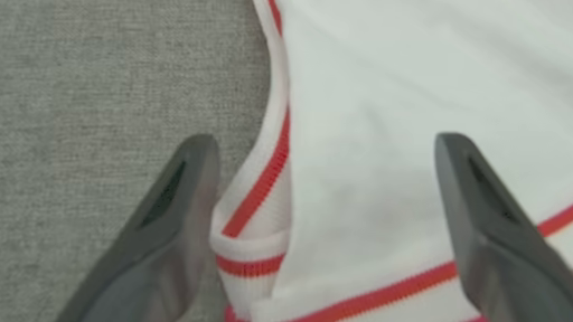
<question>Could you estimate how far point (x=175, y=59) is from the camera?
a: 15.5 cm b: 53.4 cm c: 99.1 cm d: 28.8 cm</question>
<answer>a</answer>
<question>the depth at point (x=234, y=301)?
a: 40.6 cm b: 27.5 cm c: 18.6 cm d: 12.5 cm</question>
<answer>d</answer>
<question>Depth of point (x=25, y=121) from the viewer?
a: 32.8 cm b: 21.8 cm c: 14.5 cm</question>
<answer>c</answer>
